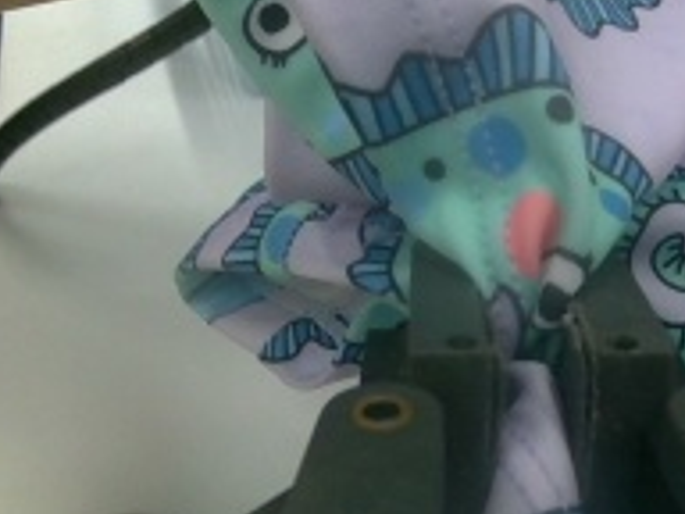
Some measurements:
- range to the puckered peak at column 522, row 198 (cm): 9.5
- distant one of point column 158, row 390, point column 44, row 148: point column 44, row 148
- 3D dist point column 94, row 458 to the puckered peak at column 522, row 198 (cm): 19.7
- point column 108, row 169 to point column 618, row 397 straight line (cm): 29.9
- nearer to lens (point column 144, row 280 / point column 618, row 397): point column 618, row 397
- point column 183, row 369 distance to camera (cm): 27.2
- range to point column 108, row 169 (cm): 34.4
